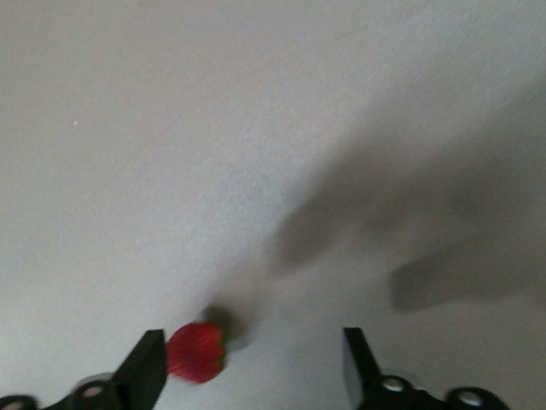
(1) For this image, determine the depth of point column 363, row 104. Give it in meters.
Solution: 0.146 meters
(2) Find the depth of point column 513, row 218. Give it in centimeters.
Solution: 14.0 centimeters
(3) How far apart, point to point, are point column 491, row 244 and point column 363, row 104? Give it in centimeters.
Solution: 7.3 centimeters
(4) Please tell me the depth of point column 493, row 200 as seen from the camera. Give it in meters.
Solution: 0.140 meters
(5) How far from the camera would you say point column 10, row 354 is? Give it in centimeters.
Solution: 31.6 centimeters
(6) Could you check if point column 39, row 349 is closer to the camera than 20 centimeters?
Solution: No
